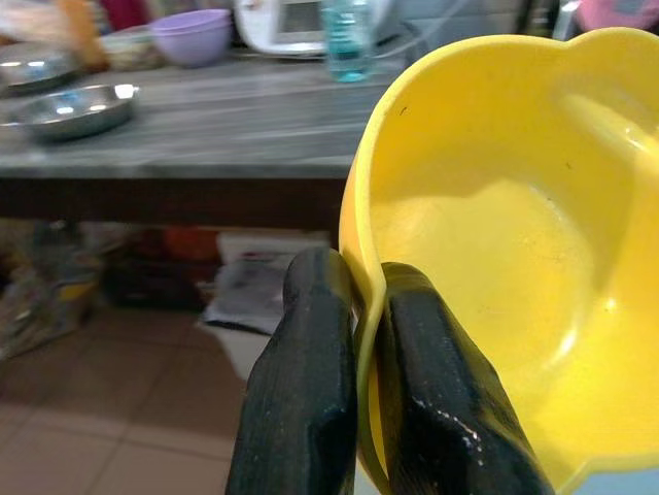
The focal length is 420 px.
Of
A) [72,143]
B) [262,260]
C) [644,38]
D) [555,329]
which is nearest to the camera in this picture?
[644,38]

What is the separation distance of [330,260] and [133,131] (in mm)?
510

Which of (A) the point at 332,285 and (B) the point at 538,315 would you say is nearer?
(A) the point at 332,285

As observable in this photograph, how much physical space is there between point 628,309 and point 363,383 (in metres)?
0.12

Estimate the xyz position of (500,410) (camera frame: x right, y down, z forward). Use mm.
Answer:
(24, 23, 59)

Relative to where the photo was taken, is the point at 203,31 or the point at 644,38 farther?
the point at 203,31

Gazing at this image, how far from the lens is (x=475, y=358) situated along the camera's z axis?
6.5 cm

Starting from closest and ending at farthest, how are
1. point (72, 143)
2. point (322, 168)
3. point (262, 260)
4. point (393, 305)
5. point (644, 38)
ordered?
point (393, 305), point (644, 38), point (322, 168), point (72, 143), point (262, 260)

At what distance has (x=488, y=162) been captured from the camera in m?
0.15

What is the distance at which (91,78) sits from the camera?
0.80 meters

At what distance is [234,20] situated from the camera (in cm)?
80.9

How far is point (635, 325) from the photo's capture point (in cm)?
14.2

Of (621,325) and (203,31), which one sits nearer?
(621,325)

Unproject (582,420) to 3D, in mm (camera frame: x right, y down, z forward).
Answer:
(76, 53, 127)

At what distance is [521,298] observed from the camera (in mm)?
149

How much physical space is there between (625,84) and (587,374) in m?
0.10

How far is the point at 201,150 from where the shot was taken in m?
0.44

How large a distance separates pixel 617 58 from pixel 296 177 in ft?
0.96

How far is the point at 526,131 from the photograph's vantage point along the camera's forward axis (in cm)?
14.5

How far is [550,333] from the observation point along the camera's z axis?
0.15 m

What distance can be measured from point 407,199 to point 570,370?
0.08 meters

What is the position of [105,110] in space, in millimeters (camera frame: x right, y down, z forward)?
(-269, -160, 494)
